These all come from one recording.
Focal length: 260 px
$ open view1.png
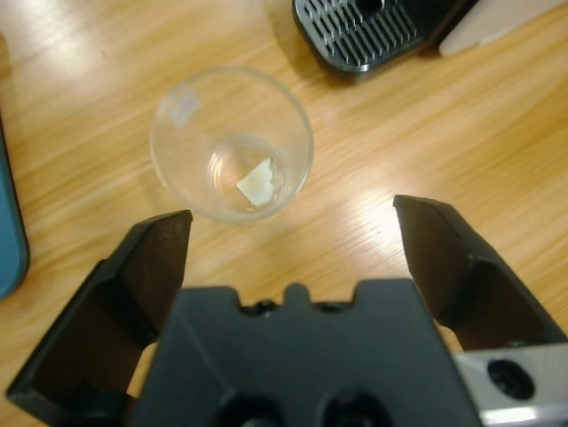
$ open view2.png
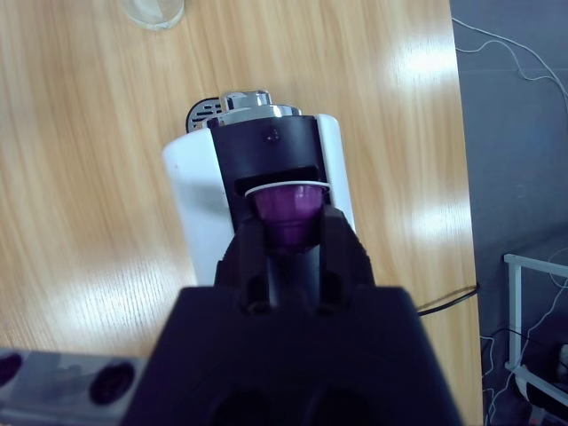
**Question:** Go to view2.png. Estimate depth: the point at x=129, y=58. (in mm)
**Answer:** 280 millimetres

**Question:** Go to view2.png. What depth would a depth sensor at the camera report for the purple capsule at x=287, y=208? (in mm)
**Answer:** 105 millimetres

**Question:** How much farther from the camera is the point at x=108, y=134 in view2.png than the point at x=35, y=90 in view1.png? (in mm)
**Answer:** 94 millimetres

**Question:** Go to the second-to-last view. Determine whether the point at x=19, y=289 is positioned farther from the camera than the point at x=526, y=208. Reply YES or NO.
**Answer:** NO

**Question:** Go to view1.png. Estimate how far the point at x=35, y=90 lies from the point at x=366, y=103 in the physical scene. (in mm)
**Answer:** 249 millimetres

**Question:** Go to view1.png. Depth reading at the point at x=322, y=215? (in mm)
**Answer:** 203 millimetres

